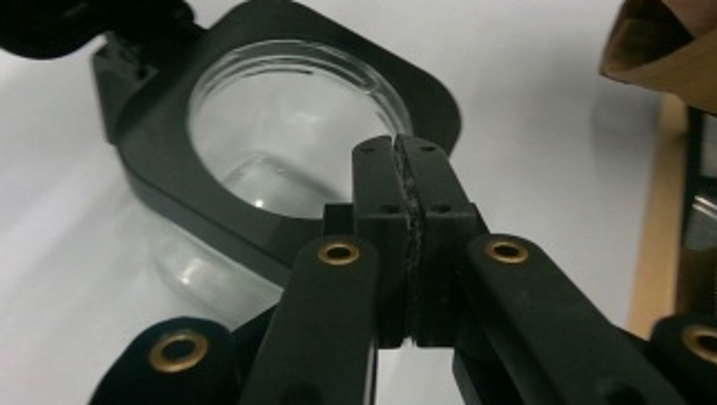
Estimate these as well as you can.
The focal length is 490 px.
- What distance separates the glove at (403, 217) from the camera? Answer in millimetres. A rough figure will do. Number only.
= no glove in view
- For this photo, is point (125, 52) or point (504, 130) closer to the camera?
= point (125, 52)
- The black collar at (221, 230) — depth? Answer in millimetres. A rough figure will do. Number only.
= 104
